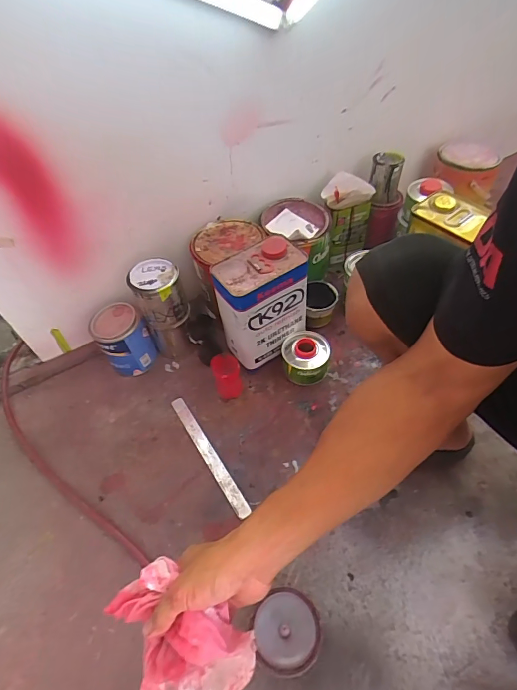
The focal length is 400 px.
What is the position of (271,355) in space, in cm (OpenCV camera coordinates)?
(2.9, 2.2, 85.9)

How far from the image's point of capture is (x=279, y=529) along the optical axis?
0.378 m

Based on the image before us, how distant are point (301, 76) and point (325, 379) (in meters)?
0.630

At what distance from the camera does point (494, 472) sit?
0.721 meters

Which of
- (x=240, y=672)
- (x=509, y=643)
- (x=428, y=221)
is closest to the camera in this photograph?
(x=240, y=672)

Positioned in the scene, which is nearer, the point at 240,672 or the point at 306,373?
the point at 240,672

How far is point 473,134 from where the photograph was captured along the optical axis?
3.780 feet

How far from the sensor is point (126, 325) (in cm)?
82.3

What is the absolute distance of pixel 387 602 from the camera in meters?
0.608

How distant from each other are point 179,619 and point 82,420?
551 mm

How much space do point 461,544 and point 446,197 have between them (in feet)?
2.201

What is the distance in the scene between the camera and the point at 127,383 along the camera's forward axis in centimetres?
89.8

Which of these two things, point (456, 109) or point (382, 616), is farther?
point (456, 109)

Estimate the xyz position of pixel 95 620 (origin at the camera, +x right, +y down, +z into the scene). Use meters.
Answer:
(-0.257, 0.434, 0.622)

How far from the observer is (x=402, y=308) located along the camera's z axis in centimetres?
37.5

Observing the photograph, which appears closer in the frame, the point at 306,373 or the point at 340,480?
the point at 340,480

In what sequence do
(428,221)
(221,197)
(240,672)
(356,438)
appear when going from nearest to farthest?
(356,438), (240,672), (428,221), (221,197)

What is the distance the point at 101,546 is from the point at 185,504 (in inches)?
6.20

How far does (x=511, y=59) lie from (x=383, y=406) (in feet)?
4.077

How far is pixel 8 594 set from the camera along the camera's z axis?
66.3 cm

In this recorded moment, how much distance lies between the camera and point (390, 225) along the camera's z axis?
1042 millimetres

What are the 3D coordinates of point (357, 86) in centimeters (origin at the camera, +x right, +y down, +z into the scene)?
(22.1, -57.9, 88.5)

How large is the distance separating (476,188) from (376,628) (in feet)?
3.509
